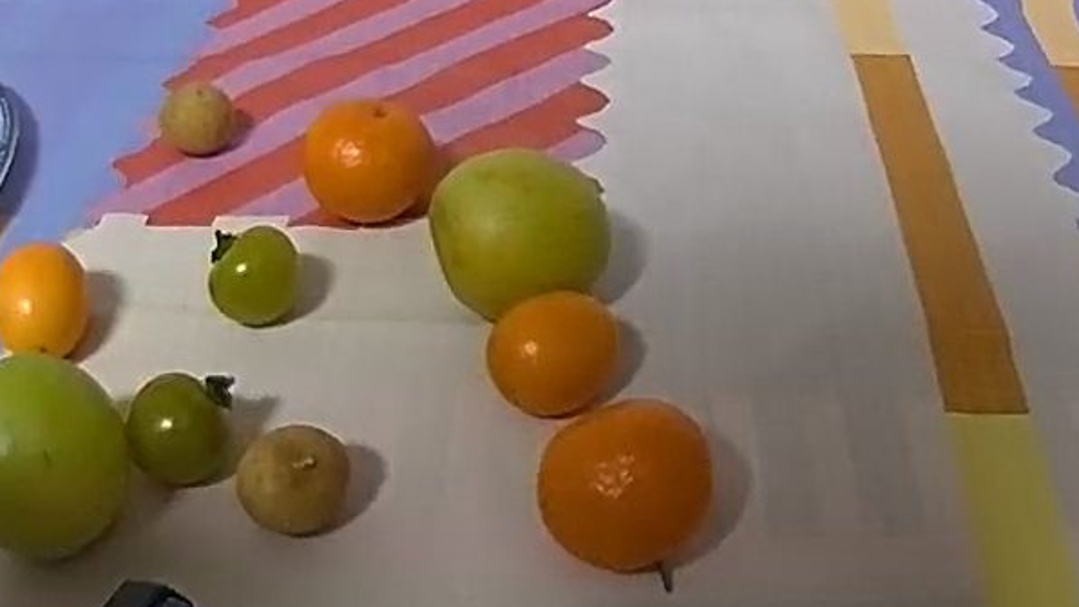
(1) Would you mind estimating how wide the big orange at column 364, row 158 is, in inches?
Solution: Close to 1.7 inches.
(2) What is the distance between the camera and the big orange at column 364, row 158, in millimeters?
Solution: Approximately 339 millimeters.
